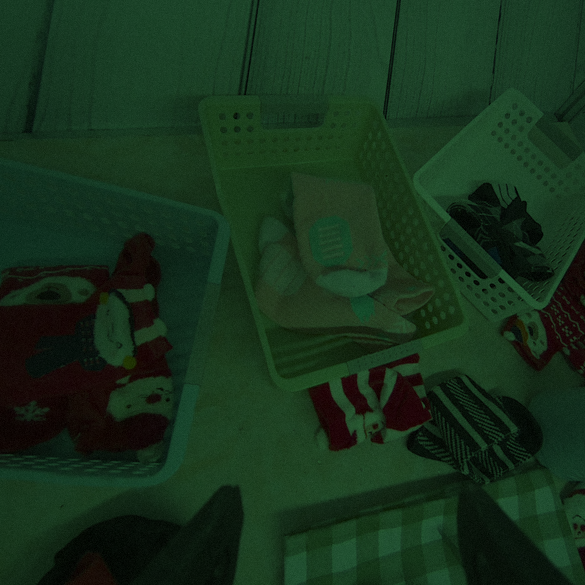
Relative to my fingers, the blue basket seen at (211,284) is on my left.
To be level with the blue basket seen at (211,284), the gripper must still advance 7.4 inches.
